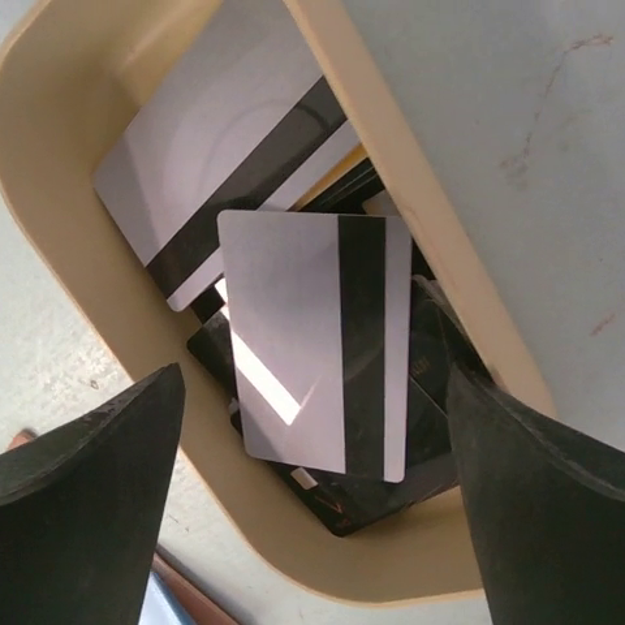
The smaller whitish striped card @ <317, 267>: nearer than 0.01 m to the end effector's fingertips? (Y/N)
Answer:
N
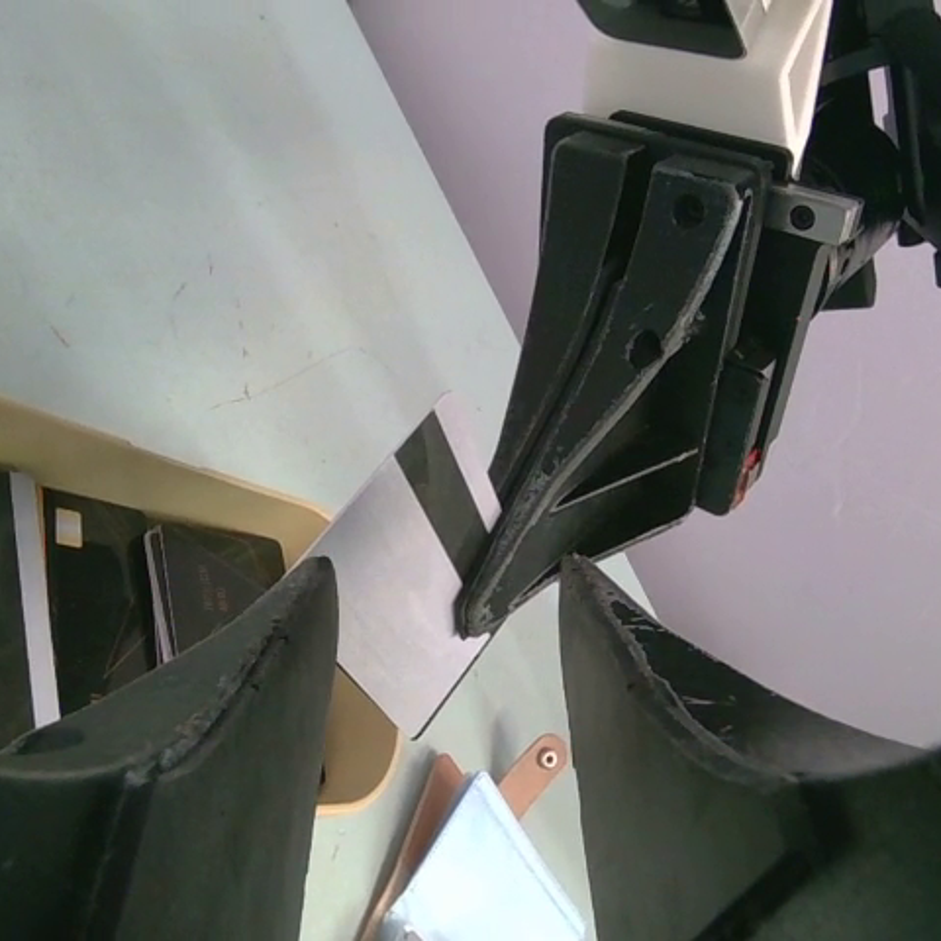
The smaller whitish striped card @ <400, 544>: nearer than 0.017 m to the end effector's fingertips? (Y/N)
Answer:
N
